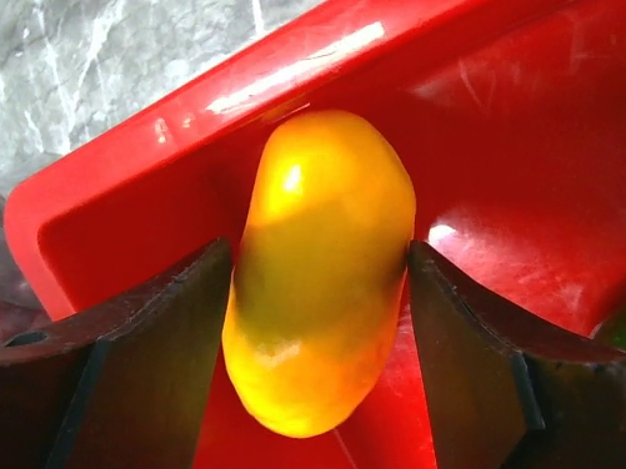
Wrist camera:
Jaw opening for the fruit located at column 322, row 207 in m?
0.048
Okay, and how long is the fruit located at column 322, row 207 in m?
0.094
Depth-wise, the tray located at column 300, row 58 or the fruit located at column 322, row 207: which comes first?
tray
